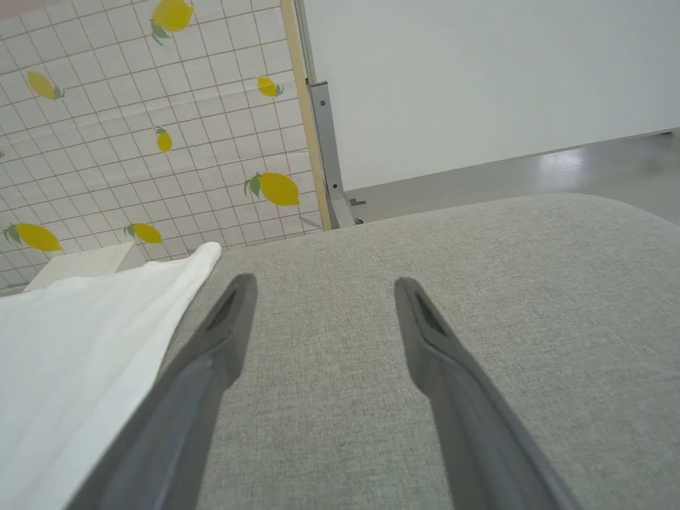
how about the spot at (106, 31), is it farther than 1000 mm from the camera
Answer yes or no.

no

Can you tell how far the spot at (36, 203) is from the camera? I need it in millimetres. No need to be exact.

around 720 mm

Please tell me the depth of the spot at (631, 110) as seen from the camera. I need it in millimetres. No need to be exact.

around 988 mm

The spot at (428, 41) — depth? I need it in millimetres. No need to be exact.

around 817 mm

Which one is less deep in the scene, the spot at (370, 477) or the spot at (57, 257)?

the spot at (370, 477)

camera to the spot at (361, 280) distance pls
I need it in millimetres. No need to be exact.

around 250 mm

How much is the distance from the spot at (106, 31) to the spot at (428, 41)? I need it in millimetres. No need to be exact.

around 671 mm

